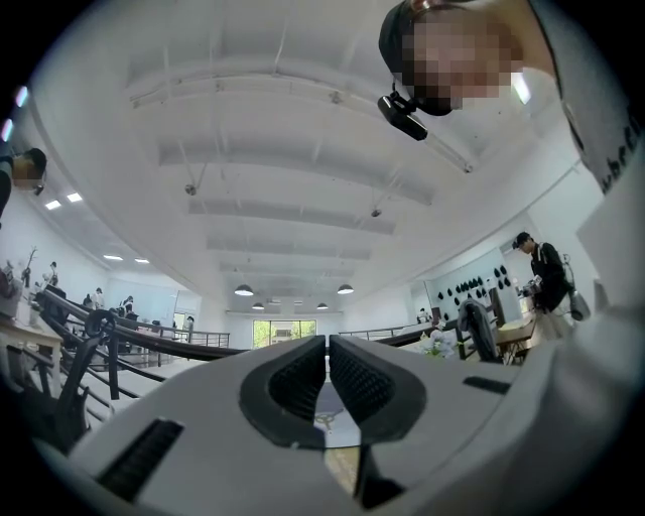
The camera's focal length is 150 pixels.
depth gap point (344,206) vs point (280,165) ... 1.23 m
measured depth of point (252,215) ... 3.25 m
distance camera to point (420,182) ... 2.67 m
point (288,204) depth ... 3.25 m
sensor-to-point (360,326) distance ... 6.15 m
